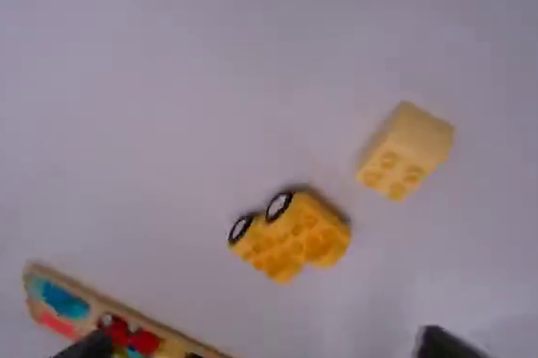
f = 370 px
**Is it an upward or downward move in the gripper's image to point at the pale yellow block near x=413, y=141? Tell me briefly.**
Should be up.

**In gripper-forward terms, how far away is the pale yellow block near x=413, y=141 from the tips? [mm] Answer in a sentence.**
It's 116 millimetres.

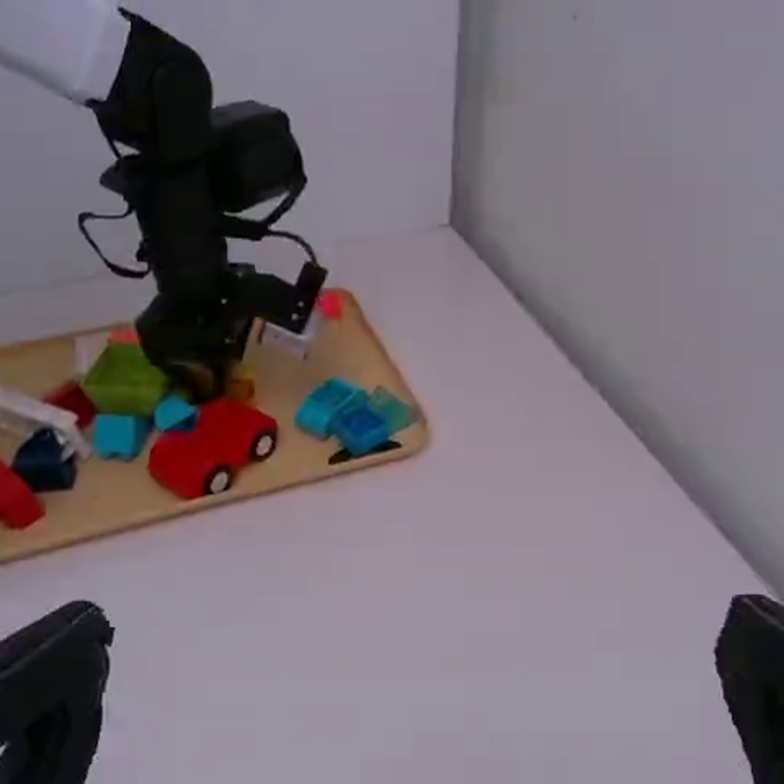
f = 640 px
**In gripper-forward terms, how far away is the wooden tray near x=115, y=497 from the tips? [mm] Answer in a sentence.**
It's 329 millimetres.

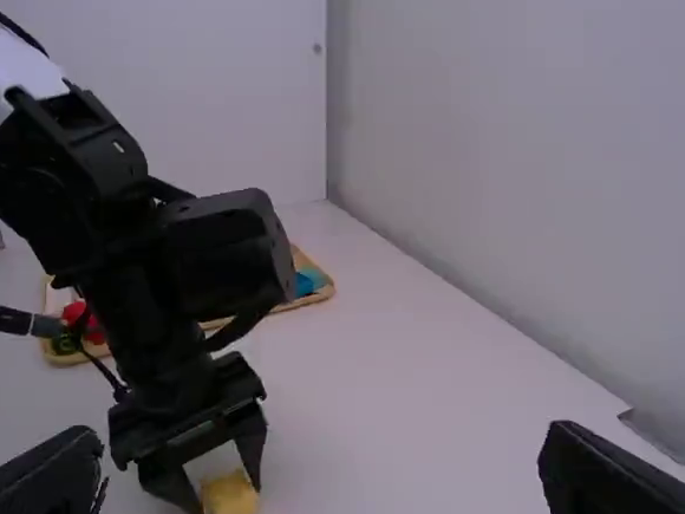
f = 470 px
**In gripper-forward terms, how far away is the yellow block near x=228, y=498 from the tips? [mm] Answer in a sentence.**
It's 169 millimetres.

